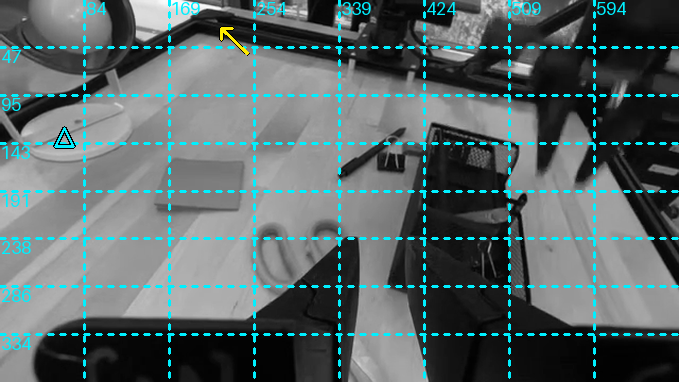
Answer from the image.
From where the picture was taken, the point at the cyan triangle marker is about 14.4 inches away.
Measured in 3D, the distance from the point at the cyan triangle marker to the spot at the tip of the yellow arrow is 15.4 inches.
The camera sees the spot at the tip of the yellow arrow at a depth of 25.7 inches.
